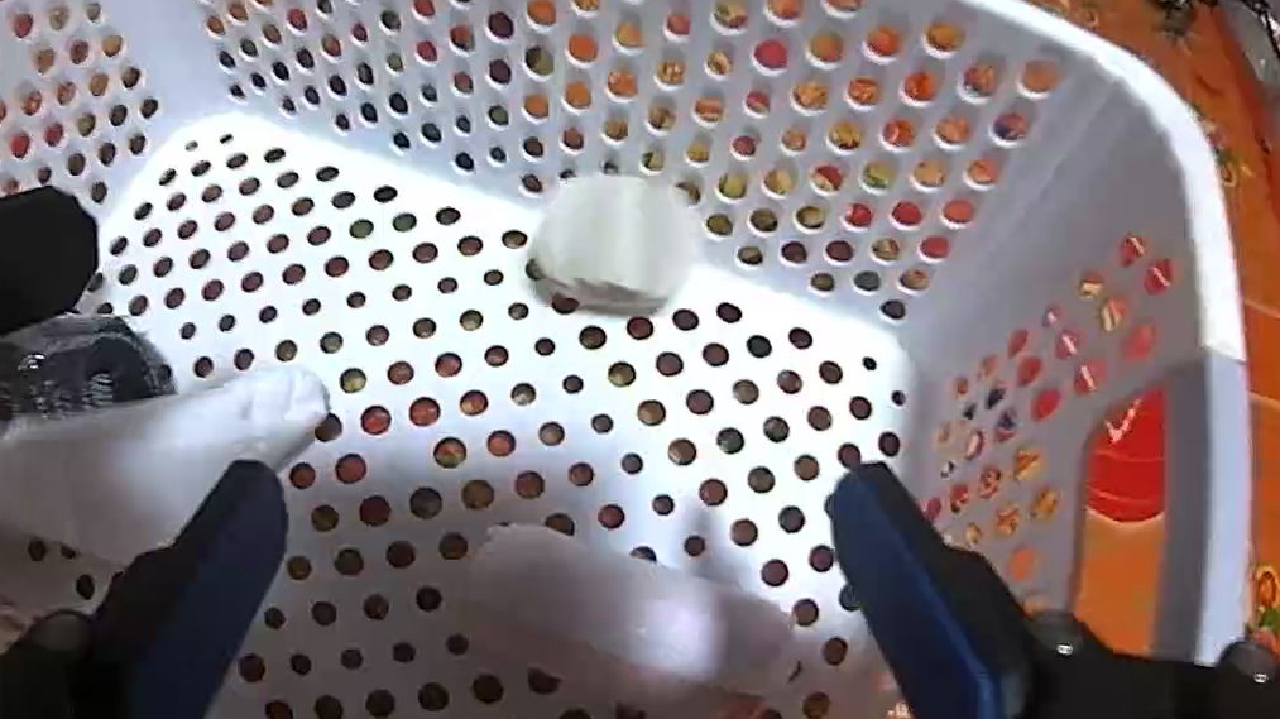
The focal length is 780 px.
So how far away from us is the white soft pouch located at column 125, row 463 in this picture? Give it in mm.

Its depth is about 165 millimeters.

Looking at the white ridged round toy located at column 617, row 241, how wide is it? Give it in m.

0.049 meters

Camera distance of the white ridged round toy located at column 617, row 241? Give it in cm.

Estimated at 23.0 centimeters.

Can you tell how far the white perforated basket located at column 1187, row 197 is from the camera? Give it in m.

It's about 0.109 meters away.

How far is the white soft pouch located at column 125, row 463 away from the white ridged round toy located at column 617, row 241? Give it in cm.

roughly 15.1 centimeters

